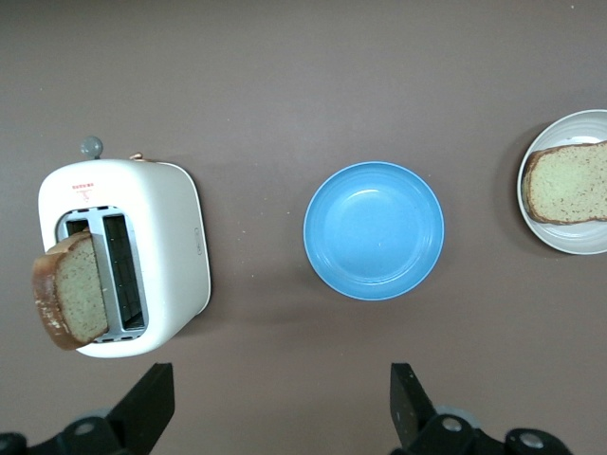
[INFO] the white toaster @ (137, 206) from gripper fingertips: 12 in
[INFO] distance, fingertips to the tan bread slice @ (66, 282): 11 in
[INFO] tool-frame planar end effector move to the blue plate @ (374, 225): Right by 4 in, up by 2 in
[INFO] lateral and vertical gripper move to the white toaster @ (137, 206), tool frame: Left by 7 in, up by 3 in
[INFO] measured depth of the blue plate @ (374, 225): 21 in
